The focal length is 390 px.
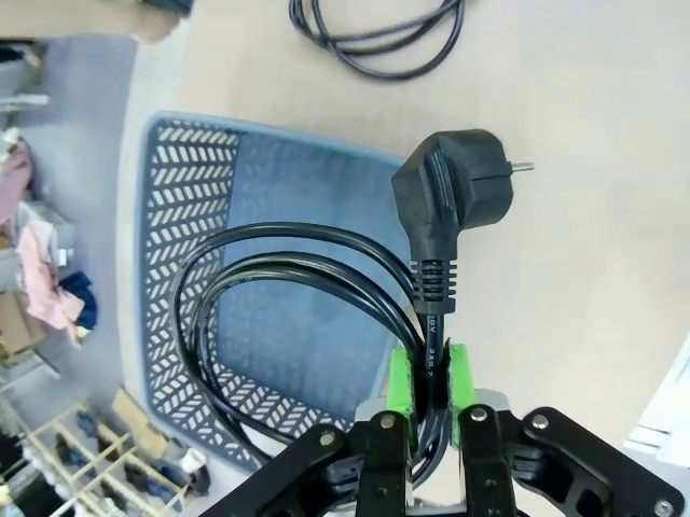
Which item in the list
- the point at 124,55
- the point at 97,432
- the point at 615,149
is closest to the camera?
the point at 615,149

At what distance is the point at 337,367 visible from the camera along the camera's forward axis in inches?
15.89

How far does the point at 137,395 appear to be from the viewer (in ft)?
7.015

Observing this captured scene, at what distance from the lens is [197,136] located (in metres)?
0.311

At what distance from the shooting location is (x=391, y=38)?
301mm

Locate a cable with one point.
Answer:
[275,228]

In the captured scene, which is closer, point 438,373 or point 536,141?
point 438,373

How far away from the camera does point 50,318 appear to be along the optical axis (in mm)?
1932

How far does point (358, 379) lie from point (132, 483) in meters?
2.572

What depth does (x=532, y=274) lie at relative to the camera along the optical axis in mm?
318

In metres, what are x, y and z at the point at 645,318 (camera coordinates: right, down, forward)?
(0.278, 0.050, 0.288)

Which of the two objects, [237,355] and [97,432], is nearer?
[237,355]

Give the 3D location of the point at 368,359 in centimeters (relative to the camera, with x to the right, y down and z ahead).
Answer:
(2.1, 9.6, 38.9)

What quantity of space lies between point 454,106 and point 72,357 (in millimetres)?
3086

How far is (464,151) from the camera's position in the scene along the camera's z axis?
0.395ft

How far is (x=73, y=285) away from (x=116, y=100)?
1.176m

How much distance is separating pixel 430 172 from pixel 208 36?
0.365 meters

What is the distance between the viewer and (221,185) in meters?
0.369
